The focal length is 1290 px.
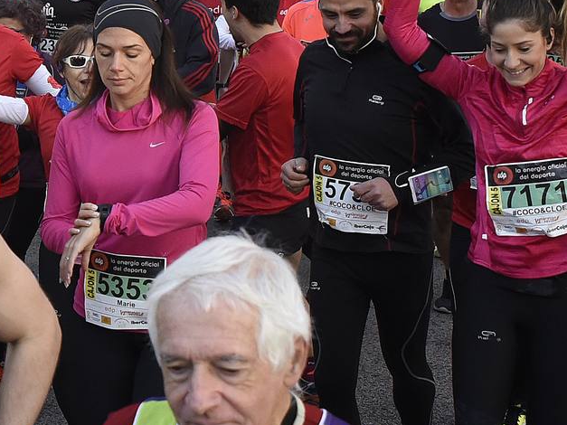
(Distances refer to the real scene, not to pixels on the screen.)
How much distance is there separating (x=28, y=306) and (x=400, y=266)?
232cm

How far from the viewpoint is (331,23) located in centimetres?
494

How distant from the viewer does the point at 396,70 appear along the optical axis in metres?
4.98

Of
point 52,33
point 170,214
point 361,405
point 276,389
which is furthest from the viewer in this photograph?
point 52,33

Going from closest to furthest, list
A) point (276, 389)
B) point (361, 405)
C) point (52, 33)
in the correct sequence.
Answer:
point (276, 389)
point (361, 405)
point (52, 33)

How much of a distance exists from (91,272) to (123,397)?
447 mm

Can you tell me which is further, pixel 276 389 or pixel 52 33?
pixel 52 33

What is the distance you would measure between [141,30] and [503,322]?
1.58 metres

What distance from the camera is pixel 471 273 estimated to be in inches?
181

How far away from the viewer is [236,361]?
2201 millimetres

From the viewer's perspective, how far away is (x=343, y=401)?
5027mm

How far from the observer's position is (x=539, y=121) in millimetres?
4531

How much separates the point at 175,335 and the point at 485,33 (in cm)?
271

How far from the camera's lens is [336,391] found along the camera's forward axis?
4.99m

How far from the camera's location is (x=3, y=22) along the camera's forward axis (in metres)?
6.75

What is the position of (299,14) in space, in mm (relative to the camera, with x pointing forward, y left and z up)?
(8262, -101, 1255)

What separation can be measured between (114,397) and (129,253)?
1.64ft

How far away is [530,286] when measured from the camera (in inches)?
174

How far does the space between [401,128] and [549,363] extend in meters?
1.11

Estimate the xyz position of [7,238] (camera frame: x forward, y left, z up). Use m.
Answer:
(6.58, 1.42, -0.13)

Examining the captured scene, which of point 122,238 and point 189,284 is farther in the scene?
point 122,238

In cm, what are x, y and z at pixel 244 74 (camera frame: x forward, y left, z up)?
(574, 17, 61)
